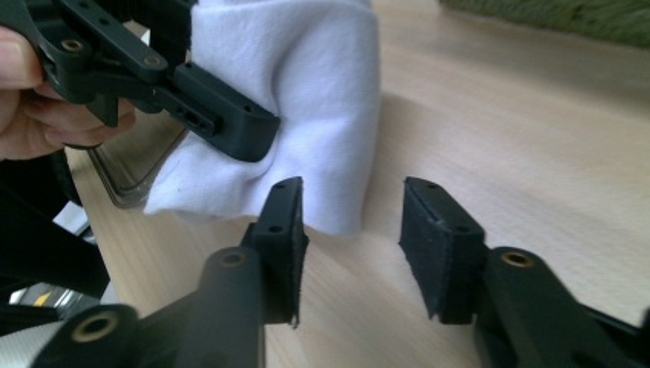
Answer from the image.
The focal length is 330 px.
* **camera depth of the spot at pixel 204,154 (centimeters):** 13
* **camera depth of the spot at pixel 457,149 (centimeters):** 13
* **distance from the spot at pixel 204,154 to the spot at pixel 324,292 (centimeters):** 7
